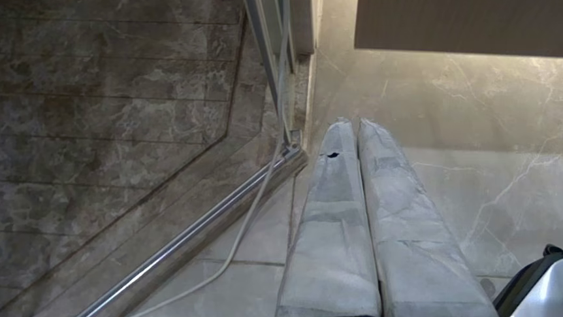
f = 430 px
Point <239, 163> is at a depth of 0.65 metres.
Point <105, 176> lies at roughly 0.66 metres from the camera.
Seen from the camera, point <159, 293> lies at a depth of 0.61 metres.
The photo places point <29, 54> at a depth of 0.77 metres.
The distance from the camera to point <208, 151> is 0.67 metres.
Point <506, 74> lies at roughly 0.70 metres from the camera.
